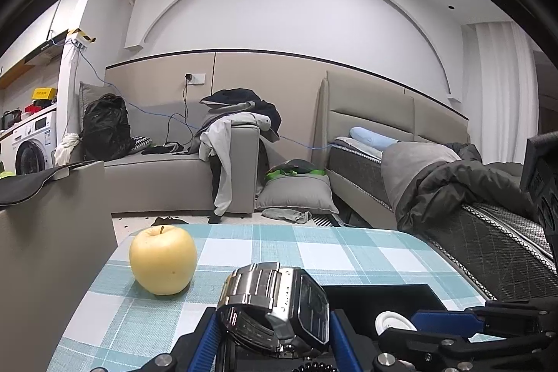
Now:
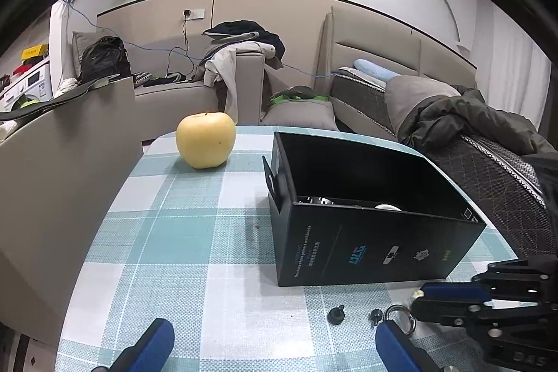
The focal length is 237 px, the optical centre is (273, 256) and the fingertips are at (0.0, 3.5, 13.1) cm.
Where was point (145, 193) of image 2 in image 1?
[98, 320]
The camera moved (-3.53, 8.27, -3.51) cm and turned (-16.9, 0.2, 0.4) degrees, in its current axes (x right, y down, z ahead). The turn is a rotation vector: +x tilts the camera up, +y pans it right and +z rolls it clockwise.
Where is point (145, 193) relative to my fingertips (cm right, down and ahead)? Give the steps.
Same point in image 1: (98, 320)
Lens distortion: too large to triangulate
Estimated depth ~ 23.7 cm
Right of the camera ~ -14.8 cm
Down from the camera ~ -7.2 cm
Offset = (right, down, depth) - fingertips = (-14.8, -7.2, 23.7) - (0.0, 3.5, 13.1) = (-14.8, -10.7, 10.6) cm
Is that point where the fingertips would close? no
